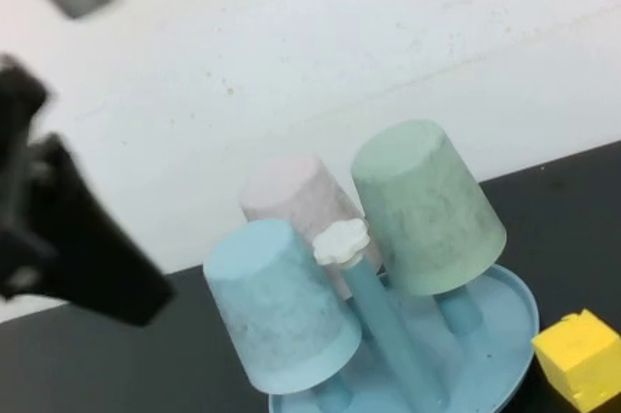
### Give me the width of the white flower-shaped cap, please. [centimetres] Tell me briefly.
The white flower-shaped cap measures 2.9 centimeters across.

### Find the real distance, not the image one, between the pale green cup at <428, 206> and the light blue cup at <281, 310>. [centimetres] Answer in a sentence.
The direct distance between the pale green cup at <428, 206> and the light blue cup at <281, 310> works out to 9.8 centimeters.

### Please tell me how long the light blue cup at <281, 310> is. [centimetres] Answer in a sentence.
The maximum extent of the light blue cup at <281, 310> is roughly 9.8 centimeters.

